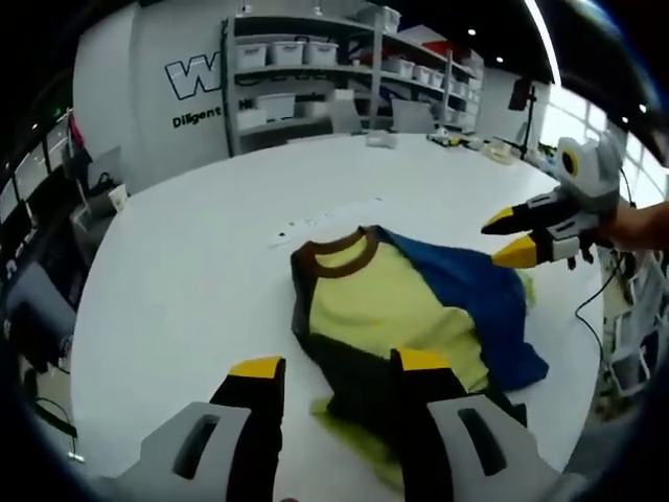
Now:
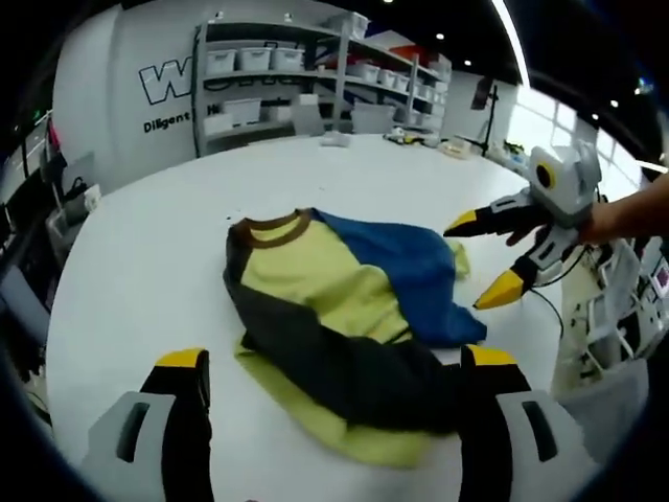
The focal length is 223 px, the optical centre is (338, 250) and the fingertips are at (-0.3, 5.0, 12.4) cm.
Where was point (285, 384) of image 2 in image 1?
[371, 443]
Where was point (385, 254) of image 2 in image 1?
[460, 287]
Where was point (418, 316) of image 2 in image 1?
[497, 361]
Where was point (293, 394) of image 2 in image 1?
[377, 452]
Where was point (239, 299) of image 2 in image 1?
[318, 352]
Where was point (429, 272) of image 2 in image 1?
[504, 309]
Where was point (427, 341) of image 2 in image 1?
[503, 387]
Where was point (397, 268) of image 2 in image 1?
[475, 305]
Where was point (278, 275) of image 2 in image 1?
[352, 315]
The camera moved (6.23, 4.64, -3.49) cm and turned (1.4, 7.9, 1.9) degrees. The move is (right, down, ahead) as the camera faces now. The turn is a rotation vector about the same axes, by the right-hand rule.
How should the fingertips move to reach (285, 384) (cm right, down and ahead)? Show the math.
Match in image 1: (371, 443)
Lens distortion: too large to triangulate
Depth by eye ≈ 17.3 cm
Right of the camera ≈ -4.8 cm
Down from the camera ≈ 12.2 cm
From the fingertips = (right, down, depth) − fingertips = (-4.8, 12.2, 17.3) − (-0.3, 5.0, 12.4) = (-4.5, 7.2, 4.9) cm
Between the fingers? no
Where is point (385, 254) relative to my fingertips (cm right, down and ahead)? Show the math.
Match in image 1: (460, 287)
Lens distortion: too large to triangulate
Depth by eye ≈ 32.0 cm
Right of the camera = (x − centre x) × depth / focal length = (385 − 338) × 32.0 / 223 = 6.7 cm
Down from the camera = (y − centre y) × depth / focal length = (254 − 250) × 32.0 / 223 = 0.6 cm
From the fingertips = (right, down, depth) − fingertips = (6.7, 0.6, 32.0) − (-0.3, 5.0, 12.4) = (7.0, -4.4, 19.6) cm
Between the fingers? no
